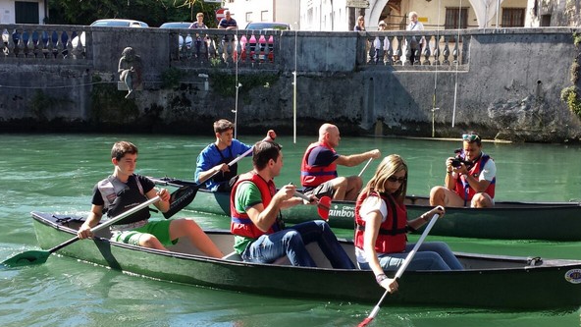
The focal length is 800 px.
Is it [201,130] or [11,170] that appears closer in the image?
[11,170]

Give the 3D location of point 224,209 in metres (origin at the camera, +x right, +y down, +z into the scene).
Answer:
(-0.88, 0.61, 10.68)

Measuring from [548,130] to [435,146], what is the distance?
2676 mm

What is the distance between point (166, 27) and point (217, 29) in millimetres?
2884

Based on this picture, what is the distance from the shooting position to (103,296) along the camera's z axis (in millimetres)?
7323

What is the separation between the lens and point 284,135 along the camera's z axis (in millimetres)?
20111

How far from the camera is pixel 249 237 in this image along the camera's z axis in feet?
22.6

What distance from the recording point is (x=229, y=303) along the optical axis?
7027 millimetres

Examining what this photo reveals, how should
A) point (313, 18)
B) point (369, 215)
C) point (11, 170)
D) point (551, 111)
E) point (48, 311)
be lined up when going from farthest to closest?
point (313, 18)
point (551, 111)
point (11, 170)
point (48, 311)
point (369, 215)

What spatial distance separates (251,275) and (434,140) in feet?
41.9

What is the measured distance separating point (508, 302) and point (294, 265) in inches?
70.2

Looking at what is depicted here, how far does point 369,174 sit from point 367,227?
8.58m

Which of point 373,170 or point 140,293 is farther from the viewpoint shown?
point 373,170

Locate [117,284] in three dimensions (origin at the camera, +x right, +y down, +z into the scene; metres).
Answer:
(-1.64, 1.14, 7.63)

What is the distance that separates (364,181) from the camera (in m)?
13.8

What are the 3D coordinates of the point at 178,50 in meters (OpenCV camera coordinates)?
(-2.76, -2.77, 19.82)

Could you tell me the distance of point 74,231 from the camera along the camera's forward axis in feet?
26.1

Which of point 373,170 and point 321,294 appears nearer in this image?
point 321,294

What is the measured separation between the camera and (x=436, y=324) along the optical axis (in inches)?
254

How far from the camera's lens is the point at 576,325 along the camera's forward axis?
641 cm

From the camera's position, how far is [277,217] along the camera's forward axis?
258 inches

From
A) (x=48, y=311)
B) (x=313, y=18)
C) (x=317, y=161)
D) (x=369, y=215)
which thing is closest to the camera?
(x=369, y=215)

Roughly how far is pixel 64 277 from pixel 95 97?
41.2 feet
